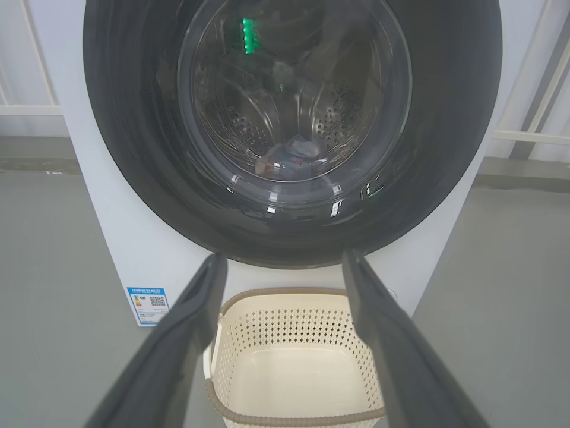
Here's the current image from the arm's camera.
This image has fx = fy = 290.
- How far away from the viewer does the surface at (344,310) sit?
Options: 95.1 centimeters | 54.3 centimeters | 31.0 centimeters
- 54.3 centimeters
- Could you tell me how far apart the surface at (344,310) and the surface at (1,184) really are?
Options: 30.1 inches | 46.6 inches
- 46.6 inches
